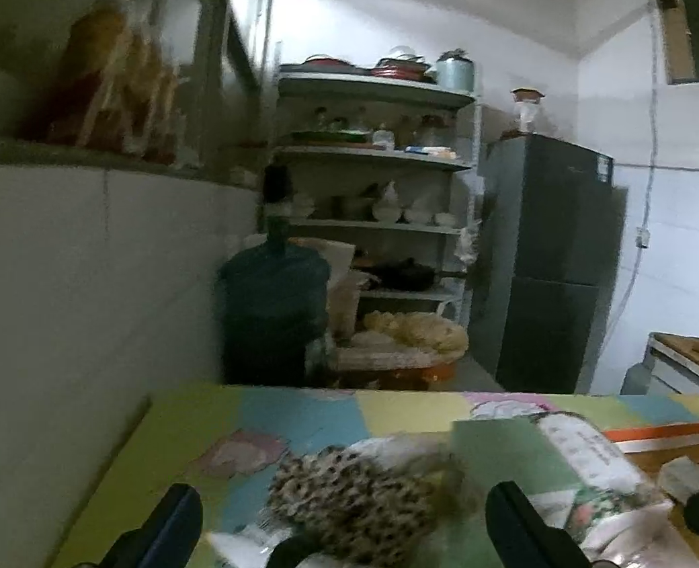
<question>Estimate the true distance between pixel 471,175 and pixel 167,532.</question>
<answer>Approx. 211.9 centimeters</answer>
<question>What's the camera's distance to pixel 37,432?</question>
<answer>Approx. 21.2 centimeters</answer>
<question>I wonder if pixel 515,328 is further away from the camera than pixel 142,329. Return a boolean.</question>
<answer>True</answer>
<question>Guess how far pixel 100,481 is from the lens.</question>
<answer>Approx. 28.9 centimeters</answer>
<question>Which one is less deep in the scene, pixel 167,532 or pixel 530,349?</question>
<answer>Pixel 167,532</answer>
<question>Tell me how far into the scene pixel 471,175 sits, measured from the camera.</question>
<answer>Approx. 199.1 centimeters</answer>
